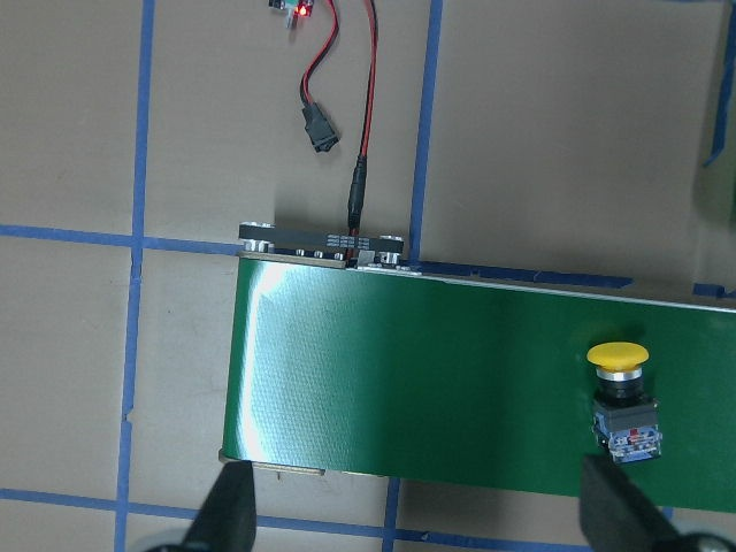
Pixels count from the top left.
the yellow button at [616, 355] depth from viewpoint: 36.9 centimetres
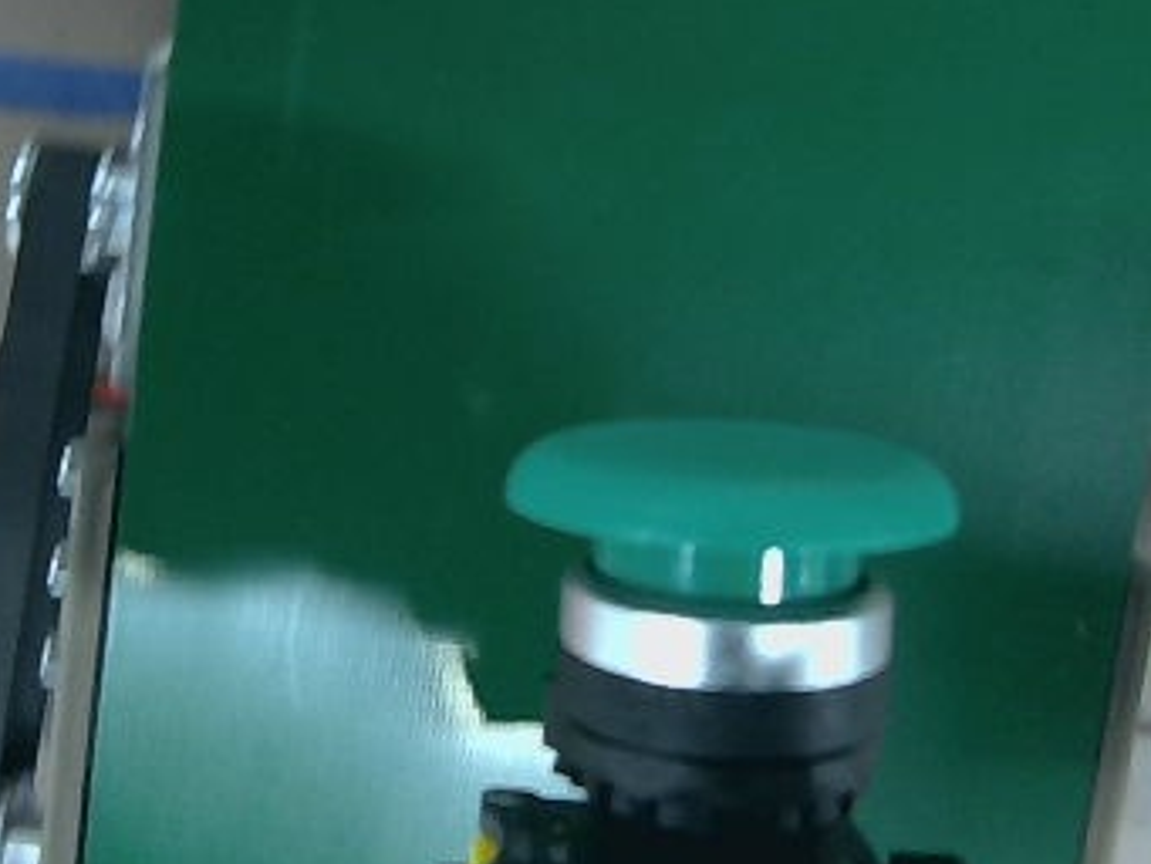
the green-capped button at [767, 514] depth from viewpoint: 13.9 centimetres
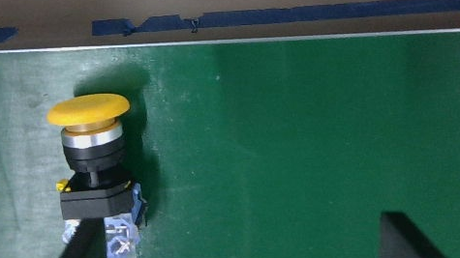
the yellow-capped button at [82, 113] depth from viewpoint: 21.4 centimetres
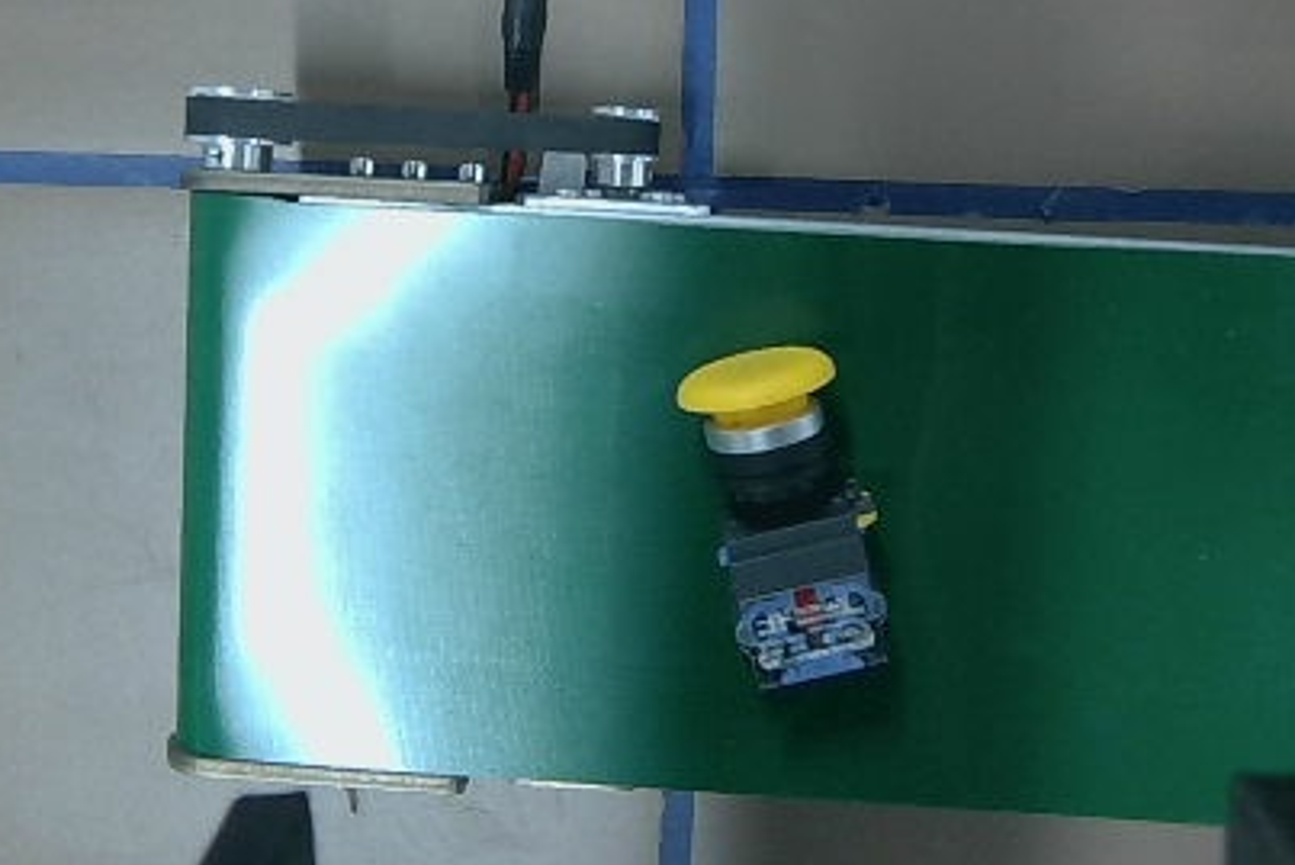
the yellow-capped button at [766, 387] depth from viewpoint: 36.5 centimetres
